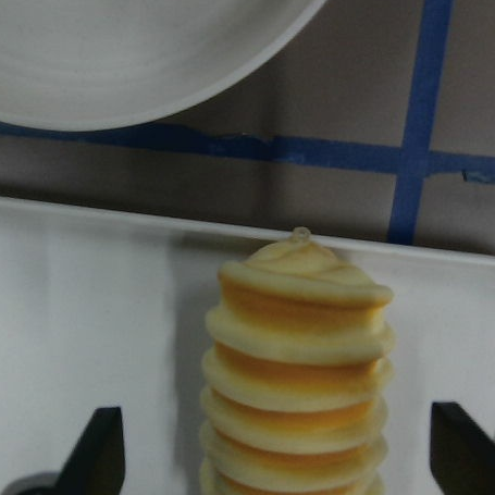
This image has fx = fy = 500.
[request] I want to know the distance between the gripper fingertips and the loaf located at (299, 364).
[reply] 0.8 in.
